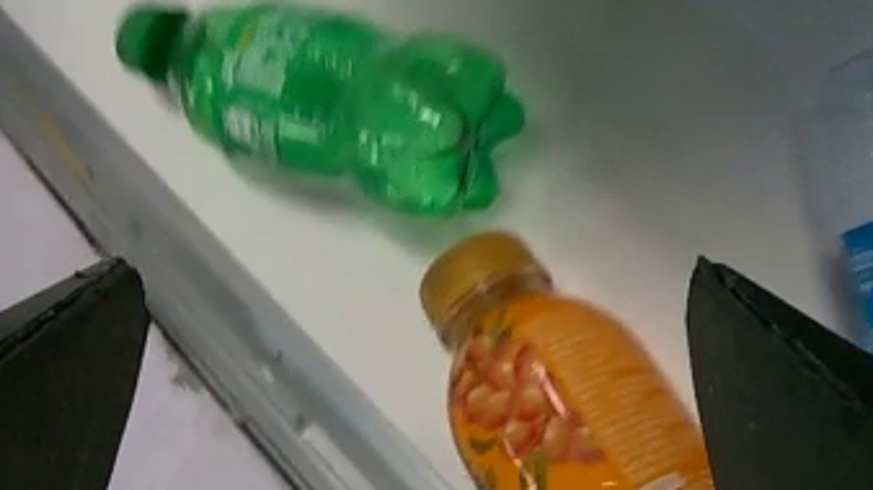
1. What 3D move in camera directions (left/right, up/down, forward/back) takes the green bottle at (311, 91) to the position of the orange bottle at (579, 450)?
Right 7.9 cm / down 9.8 cm / back 7.1 cm
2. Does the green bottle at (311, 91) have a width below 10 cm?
Yes
